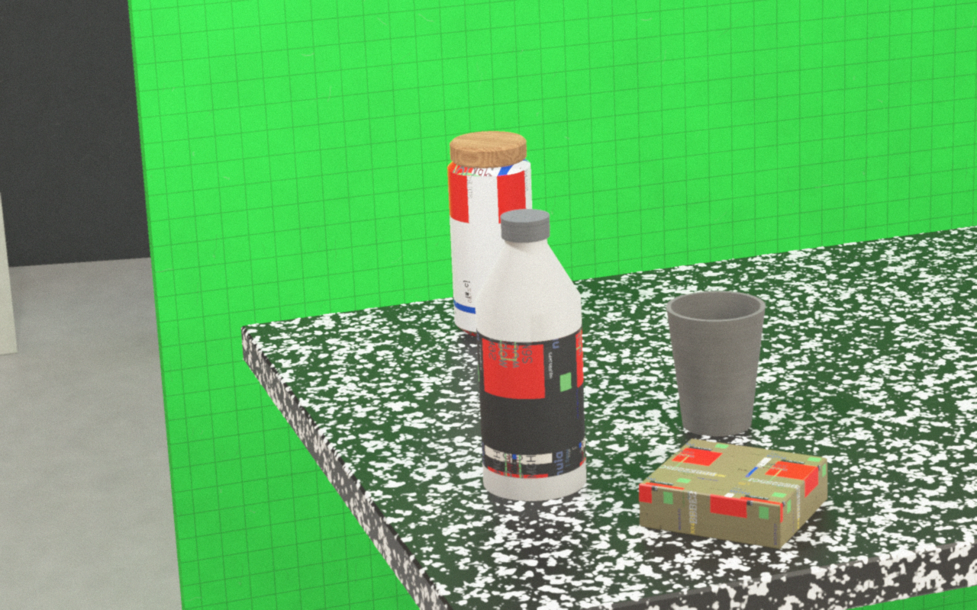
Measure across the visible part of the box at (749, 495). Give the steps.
True size ≈ 10.9 cm
Edge pixels: (643, 480), (819, 505)
Size in the image = √((819 - 643)² + (505 - 480)²) = 178 px
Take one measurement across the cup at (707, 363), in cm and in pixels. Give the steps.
True size ≈ 5.5 cm
Edge pixels: (674, 363), (758, 363)
Size in the image = 758 - 674 = 84 px
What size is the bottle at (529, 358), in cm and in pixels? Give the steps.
True size ≈ 18.1 cm
Edge pixels: (524, 209), (535, 500)
Size in the image = √((535 - 524)² + (500 - 209)²) = 291 px
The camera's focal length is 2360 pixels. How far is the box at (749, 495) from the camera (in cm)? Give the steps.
Distance from the camera = focal length · true size / size in the image = 2360 · 10.9 / 178 = 144.5 cm
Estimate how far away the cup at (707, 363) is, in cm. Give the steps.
Distance from the camera = focal length · true size / size in the image = 2360 · 5.5 / 84 = 154.5 cm
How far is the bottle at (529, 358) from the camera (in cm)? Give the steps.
Distance from the camera = focal length · true size / size in the image = 2360 · 18.1 / 291 = 146.8 cm
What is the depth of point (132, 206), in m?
4.322
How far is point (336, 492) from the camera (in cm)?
226.0
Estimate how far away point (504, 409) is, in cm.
145.2
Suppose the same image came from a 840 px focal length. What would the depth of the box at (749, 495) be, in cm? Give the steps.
Distance from the camera = focal length · true size / size in the image = 840 · 10.9 / 178 = 51.4 cm
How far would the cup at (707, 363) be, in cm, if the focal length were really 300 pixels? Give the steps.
Distance from the camera = focal length · true size / size in the image = 300 · 5.5 / 84 = 19.6 cm
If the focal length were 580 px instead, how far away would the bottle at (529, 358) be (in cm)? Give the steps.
Distance from the camera = focal length · true size / size in the image = 580 · 18.1 / 291 = 36.1 cm
